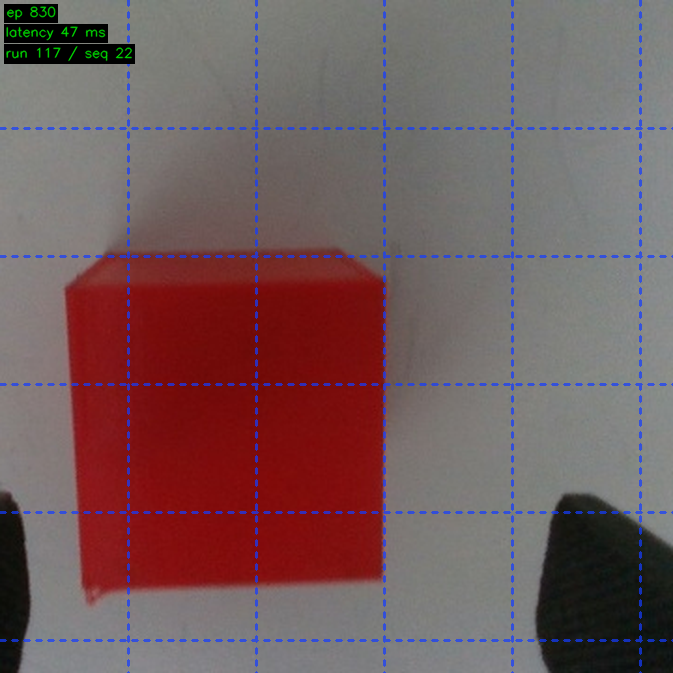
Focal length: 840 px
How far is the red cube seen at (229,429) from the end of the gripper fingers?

2.2 centimeters

